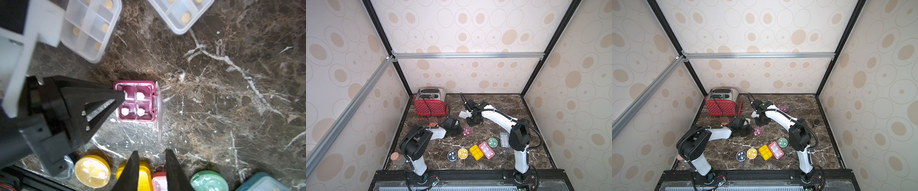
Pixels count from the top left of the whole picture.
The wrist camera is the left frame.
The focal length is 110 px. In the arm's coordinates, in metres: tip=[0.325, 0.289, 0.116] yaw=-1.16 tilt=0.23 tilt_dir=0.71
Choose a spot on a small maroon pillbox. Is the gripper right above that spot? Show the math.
Small maroon pillbox: pixel (136, 101)
Going straight down, the gripper lands at: (156, 112)
Error right in the image ≈ -0.036 m
Error up in the image ≈ 0.018 m
Image right, in the arm's axes = (cos(yaw), sin(yaw)) = (cos(-1.16), sin(-1.16)) = (0.399, -0.917)
Image up, in the arm's axes = (-sin(yaw), cos(yaw)) = (0.917, 0.399)
Move = error right · image right + error up · image up = -0.036 · (0.399, -0.917) + 0.018 · (0.917, 0.399) = (0.002, 0.040) m
Target = tip + move = (0.325, 0.289) + (0.002, 0.040) = (0.327, 0.329) m
Length of the move = √(0.002² + 0.040²) = 0.040 m
Lined up (within 0.02 m)? 0.040 ≥ 0.02, so no
